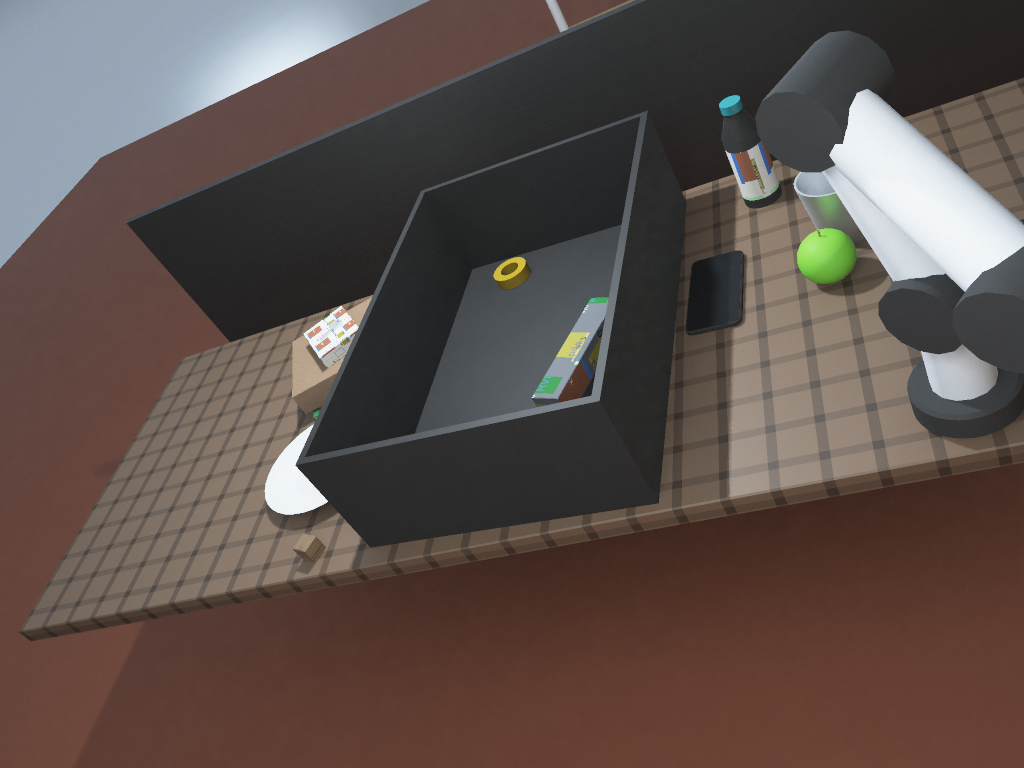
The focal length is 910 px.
Between the bottle at (748, 155) and the box at (334, 339), the greater distance from the camera belongs to the box.
The photo places point (227, 406) at a depth of 5ft.
Going straight from the bottle at (748, 155) to point (321, 559) covers 3ft.
Of the phone at (715, 293) and point (514, 443), the one nearer the lens is point (514, 443).
The distance from point (227, 406) to point (525, 334) is 2ft.
Measured from the camera, point (889, 714) is 4ft away.
Point (913, 374) has a depth from the camera of 3ft.
Seen from the camera, point (525, 334) lies at a depth of 5ft.
